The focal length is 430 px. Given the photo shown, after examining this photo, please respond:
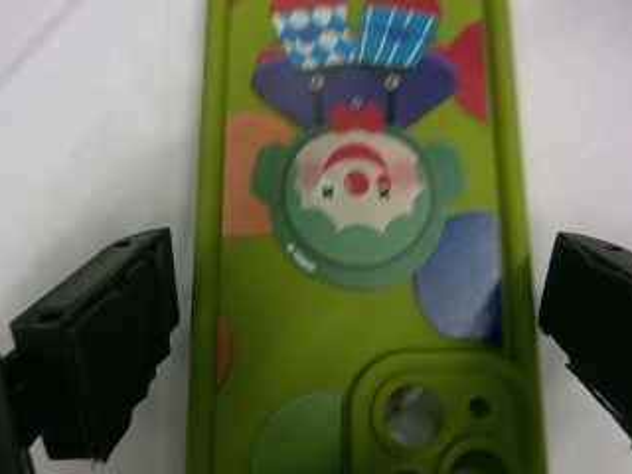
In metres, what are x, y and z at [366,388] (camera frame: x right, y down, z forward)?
(0.011, 0.032, 0.090)

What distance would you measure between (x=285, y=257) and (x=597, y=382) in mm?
64

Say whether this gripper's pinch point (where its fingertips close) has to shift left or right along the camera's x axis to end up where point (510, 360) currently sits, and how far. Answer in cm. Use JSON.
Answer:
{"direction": "right", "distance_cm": 3.1}

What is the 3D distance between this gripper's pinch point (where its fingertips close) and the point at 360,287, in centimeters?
1.8

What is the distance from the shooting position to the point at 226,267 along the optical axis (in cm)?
9.7

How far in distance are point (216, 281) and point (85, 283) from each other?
3.2 centimetres

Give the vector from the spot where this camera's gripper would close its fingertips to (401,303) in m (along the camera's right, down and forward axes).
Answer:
(0.008, 0.007, -0.018)

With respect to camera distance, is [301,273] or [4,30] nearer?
[301,273]

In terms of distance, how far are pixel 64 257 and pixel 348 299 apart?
0.243 ft

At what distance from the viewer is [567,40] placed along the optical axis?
0.117 meters

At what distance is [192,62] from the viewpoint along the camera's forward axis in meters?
0.119

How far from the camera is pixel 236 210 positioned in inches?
3.92

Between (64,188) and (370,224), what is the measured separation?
3.19 inches

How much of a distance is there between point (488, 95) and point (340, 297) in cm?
6.1

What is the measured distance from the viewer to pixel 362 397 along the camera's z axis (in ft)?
0.296

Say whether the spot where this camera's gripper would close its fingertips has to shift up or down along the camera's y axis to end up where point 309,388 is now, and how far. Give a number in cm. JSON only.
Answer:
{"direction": "down", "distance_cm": 2.5}

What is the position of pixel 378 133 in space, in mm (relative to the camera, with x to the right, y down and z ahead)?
(15, -25, 102)

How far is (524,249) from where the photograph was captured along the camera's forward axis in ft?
0.316

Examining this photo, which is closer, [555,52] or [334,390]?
[334,390]

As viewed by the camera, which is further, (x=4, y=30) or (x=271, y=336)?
(x=4, y=30)

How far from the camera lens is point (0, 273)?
0.110 meters

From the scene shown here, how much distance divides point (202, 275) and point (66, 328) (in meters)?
0.039

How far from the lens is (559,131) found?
0.112 metres

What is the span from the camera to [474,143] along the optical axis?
0.101m

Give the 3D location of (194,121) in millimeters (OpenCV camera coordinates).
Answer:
(-33, -31, 116)
